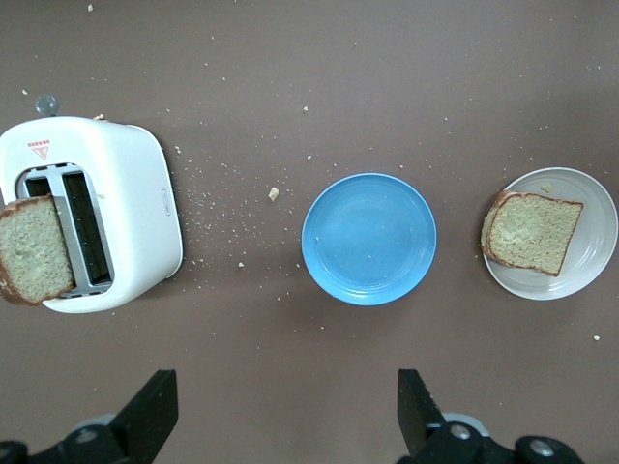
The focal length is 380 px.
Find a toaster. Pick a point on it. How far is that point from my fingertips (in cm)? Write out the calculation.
Where the fingertips would meet: at (289, 377), depth: about 16.4 cm
Toaster: at (103, 173), depth: about 40.2 cm
Forward = object depth - fingertip depth = 40.2 - 16.4 = 23.8 cm
Right of the fingertips: about -21.5 cm
Down from the fingertips: about -13.0 cm
Distance = sqrt(forward^2 + right^2 + down^2) = sqrt(23.8^2 + (-21.5)^2 + (-13.0)^2) = 34.6 cm
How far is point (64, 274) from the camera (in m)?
0.419
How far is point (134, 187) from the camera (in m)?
0.445
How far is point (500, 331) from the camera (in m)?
0.593
